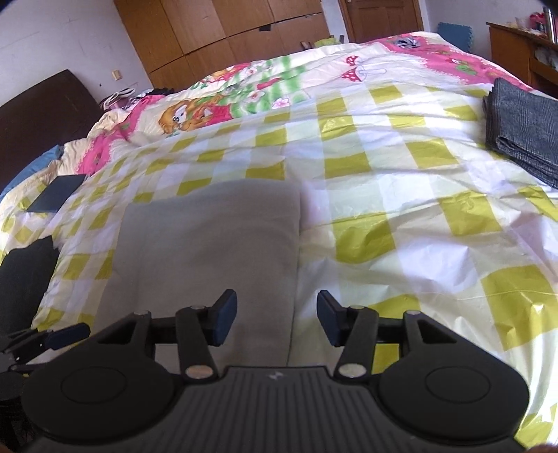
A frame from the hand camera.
From where this photo was taken, how far away is pixel (88, 113)? Use a full sentence.
Answer: In this image, the depth of pixel (88, 113) is roughly 1133 mm.
From where this photo was taken, how far away is pixel (302, 57)? Use a full sentence.
Answer: In this image, the depth of pixel (302, 57) is roughly 841 mm.
From where this photo was taken, how far away is pixel (351, 220)? Use a full sentence.
Answer: In this image, the depth of pixel (351, 220) is roughly 252 mm.
From where this photo was taken, how far away is pixel (281, 10)? Use a full sentence.
Answer: In this image, the depth of pixel (281, 10) is roughly 1532 mm.
